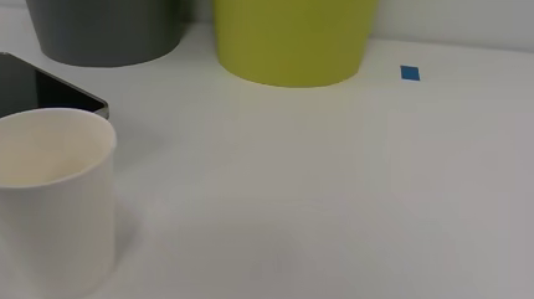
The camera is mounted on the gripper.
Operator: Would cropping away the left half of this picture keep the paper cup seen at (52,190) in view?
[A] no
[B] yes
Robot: A
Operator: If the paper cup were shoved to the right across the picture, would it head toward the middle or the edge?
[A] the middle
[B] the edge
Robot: A
